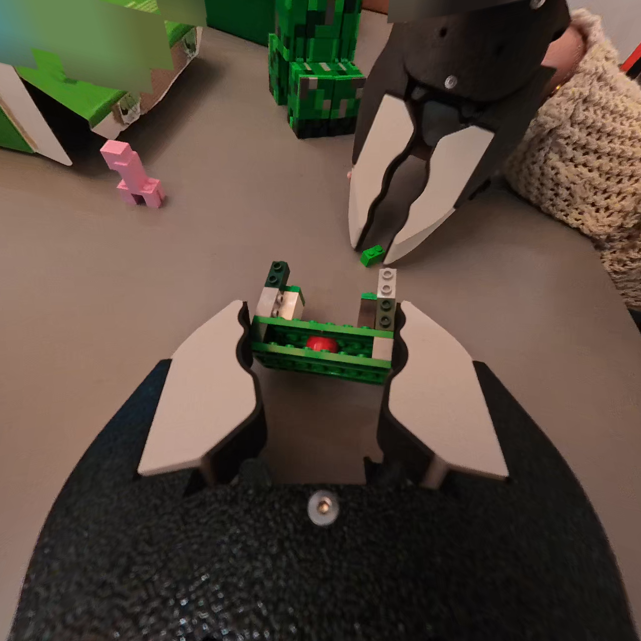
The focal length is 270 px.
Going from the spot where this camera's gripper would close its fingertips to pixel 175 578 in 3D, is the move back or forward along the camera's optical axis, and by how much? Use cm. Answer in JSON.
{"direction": "back", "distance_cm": 10.3}

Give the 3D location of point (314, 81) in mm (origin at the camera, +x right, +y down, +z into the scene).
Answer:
(-5, -212, 238)

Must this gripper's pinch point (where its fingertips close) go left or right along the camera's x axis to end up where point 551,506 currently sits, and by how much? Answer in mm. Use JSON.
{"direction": "right", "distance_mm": 45}

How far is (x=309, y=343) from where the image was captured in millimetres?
126

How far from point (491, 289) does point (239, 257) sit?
196 mm

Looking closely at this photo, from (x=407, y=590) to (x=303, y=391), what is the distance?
0.385 feet

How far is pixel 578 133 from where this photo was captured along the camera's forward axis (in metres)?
0.223

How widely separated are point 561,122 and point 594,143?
34 mm

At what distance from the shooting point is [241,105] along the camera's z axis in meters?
0.290

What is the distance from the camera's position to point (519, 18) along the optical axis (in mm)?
130

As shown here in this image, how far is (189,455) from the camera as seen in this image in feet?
0.202

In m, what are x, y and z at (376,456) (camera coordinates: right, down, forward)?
(0.030, 0.073, 0.144)

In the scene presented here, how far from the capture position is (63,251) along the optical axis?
17.7cm

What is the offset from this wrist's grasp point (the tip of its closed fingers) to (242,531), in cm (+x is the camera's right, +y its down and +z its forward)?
(-1.4, 4.5, -9.8)

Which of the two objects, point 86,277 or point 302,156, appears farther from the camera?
point 302,156

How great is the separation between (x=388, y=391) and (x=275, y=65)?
35.1 centimetres

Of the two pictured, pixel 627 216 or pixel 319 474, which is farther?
pixel 627 216

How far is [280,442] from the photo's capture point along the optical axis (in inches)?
5.55

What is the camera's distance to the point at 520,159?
0.256 metres

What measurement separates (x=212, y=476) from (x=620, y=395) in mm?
258

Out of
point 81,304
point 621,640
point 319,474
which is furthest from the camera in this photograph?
point 81,304

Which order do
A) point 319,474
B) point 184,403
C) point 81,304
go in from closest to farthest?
point 184,403 < point 319,474 < point 81,304

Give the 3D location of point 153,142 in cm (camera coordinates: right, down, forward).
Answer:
(-15.0, -16.0, 24.1)

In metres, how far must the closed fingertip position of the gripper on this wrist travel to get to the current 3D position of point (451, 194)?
0.108

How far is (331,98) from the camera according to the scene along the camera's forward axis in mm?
255

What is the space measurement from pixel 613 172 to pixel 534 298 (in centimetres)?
13.7

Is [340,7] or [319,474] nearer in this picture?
[319,474]
